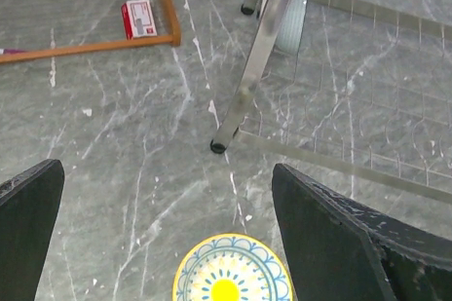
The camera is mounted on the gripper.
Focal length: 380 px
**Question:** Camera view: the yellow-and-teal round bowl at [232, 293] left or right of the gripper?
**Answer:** right

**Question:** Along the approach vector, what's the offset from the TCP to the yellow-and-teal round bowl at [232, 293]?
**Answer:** 0.048 metres

